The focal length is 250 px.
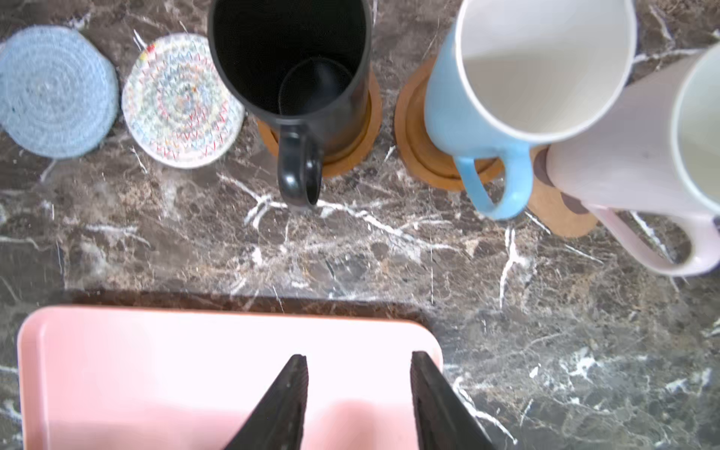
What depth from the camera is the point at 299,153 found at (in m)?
0.14

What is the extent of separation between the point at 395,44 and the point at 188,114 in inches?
7.49

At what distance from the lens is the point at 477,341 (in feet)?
0.78

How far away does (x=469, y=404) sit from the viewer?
0.24 meters

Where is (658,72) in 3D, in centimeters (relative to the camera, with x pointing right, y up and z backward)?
(16.4, 7.8, -13.8)

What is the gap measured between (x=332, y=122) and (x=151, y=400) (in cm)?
29.6

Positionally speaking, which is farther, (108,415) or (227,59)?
(108,415)

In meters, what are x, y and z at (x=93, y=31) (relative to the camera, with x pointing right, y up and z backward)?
(-0.234, 0.159, -0.223)

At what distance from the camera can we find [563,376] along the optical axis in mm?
240

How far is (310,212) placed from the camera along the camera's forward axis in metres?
0.23

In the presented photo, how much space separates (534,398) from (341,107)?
0.976 feet

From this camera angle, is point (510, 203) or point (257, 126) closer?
point (510, 203)

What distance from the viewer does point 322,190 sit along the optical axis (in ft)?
0.76

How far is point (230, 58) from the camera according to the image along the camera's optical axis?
134mm

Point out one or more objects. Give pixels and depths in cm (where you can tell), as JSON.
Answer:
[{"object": "pale pink cup", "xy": [623, 155], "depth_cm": 14.2}, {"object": "wooden disc", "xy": [350, 159], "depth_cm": 21.7}, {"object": "light blue cup", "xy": [506, 101]}, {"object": "paw coaster", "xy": [561, 222], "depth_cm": 22.6}]

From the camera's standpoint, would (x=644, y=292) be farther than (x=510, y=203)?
Yes

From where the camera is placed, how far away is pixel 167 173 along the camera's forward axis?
0.23 meters

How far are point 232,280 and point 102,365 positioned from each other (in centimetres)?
14.5
